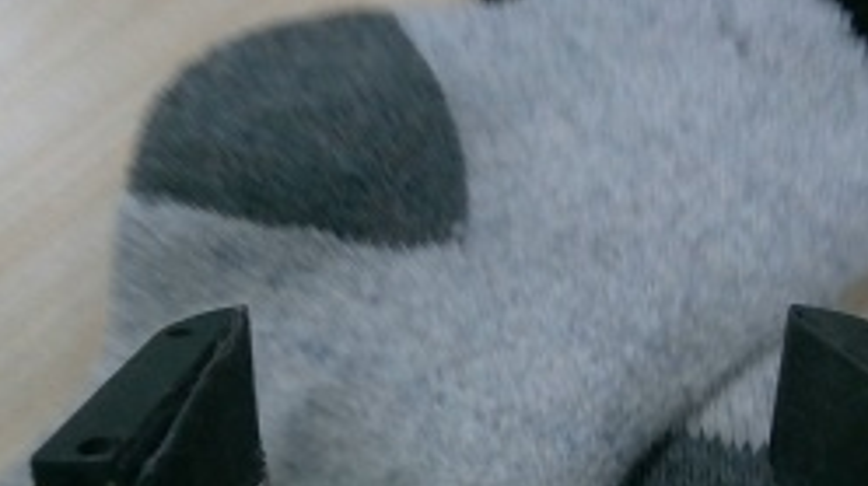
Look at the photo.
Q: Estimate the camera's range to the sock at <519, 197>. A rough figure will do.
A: 14 cm.
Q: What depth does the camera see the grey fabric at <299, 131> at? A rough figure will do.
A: 13 cm.
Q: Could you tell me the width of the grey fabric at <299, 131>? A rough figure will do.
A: 5 cm.
